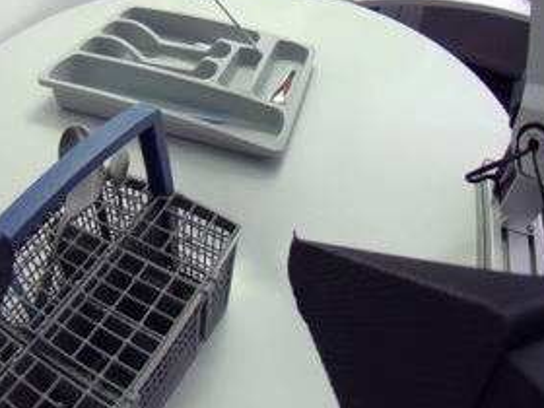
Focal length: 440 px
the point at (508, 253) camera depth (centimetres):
45
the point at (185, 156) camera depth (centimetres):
55
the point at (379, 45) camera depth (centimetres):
82
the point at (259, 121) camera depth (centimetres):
60
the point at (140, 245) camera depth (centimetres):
31
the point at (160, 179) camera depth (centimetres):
32
